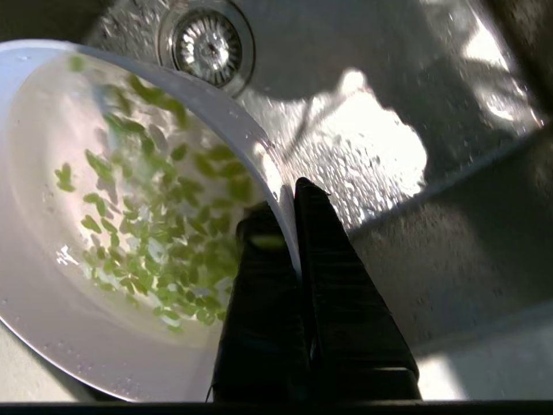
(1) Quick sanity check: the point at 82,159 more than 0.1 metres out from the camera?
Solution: yes
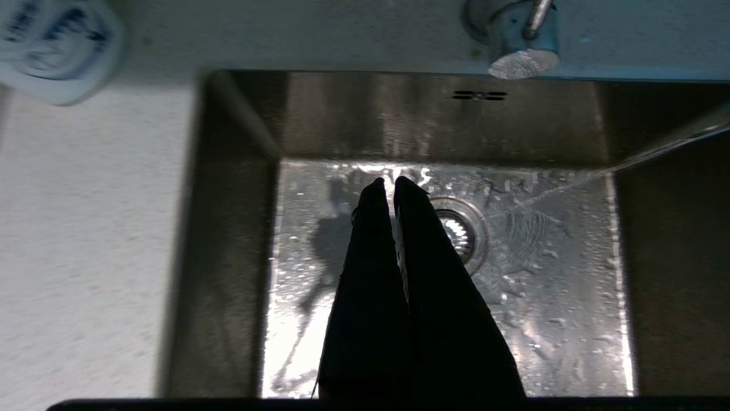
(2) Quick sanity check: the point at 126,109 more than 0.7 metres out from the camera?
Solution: no
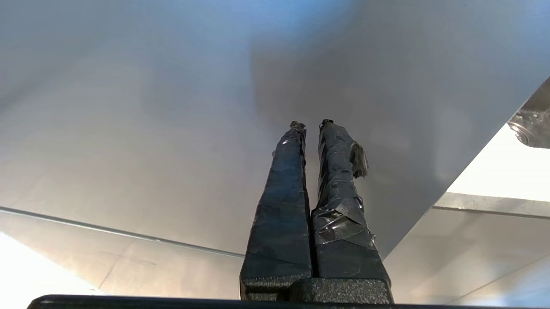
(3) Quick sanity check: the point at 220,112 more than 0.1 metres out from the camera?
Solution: yes
